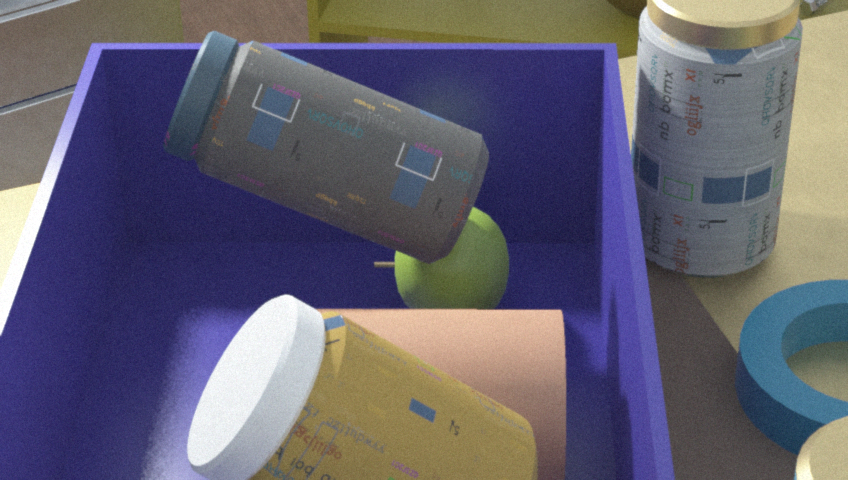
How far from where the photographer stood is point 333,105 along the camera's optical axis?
30.60 inches

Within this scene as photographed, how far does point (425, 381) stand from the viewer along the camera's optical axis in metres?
0.617

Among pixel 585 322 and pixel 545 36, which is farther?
pixel 545 36

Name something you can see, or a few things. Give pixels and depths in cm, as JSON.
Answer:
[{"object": "jar", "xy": [328, 147], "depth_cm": 77.3}]

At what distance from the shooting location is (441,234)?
0.785 metres

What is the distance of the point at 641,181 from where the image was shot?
0.893m

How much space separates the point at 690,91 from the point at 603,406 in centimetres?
15.7

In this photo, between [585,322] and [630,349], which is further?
[585,322]

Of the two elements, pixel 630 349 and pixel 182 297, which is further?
pixel 182 297

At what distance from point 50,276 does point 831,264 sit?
15.97 inches

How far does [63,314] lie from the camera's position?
2.583 ft

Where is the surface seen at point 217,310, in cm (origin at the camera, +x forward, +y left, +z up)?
(88.5, 10.4, -3.6)

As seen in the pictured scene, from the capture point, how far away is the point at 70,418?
0.802 metres

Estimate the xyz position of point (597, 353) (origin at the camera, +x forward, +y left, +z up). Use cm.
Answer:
(85.3, -8.4, -5.5)

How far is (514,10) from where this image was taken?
1841mm

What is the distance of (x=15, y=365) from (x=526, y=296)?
0.287 m

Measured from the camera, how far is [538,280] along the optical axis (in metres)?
0.902

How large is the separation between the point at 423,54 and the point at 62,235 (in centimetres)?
20.1
